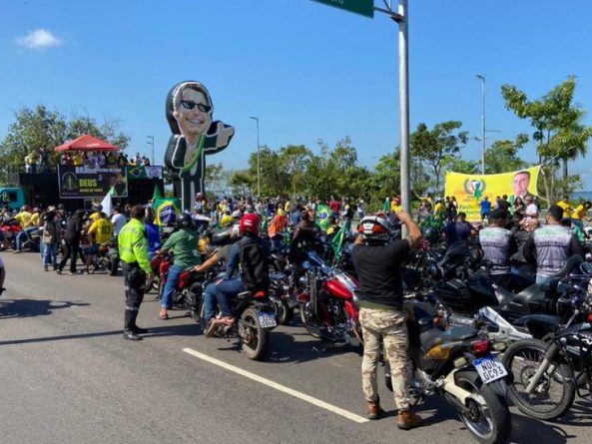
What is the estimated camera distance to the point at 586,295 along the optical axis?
4985 millimetres

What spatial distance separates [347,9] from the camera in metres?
8.82

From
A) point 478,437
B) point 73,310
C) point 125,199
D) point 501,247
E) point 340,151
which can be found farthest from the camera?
point 340,151

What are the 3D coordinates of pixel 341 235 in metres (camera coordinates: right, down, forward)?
(1.03, 0.31, 12.27)

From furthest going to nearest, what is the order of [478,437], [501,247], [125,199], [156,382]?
1. [125,199]
2. [501,247]
3. [156,382]
4. [478,437]

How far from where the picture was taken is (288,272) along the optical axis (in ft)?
27.9

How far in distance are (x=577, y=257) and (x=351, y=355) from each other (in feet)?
9.53

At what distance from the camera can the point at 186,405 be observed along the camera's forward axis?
16.6 ft

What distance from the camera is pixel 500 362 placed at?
407 cm

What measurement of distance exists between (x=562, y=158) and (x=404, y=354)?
2063cm

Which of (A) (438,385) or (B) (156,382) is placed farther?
(B) (156,382)

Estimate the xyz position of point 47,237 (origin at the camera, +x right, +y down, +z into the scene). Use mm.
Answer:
(-6197, 399, 14146)

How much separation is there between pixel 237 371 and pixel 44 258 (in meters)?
10.2

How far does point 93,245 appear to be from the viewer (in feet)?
45.7

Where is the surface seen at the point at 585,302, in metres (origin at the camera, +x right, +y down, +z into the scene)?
(2.65, 0.74, 4.90)

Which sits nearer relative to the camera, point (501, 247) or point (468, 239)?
point (501, 247)

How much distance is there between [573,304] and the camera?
16.6 feet

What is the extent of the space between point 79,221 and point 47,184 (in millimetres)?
17050

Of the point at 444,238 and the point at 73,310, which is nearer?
the point at 73,310

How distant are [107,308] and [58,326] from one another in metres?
1.28

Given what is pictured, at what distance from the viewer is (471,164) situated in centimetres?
4339

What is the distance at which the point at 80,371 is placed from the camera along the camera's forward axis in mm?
6093

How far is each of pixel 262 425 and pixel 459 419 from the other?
65.7 inches
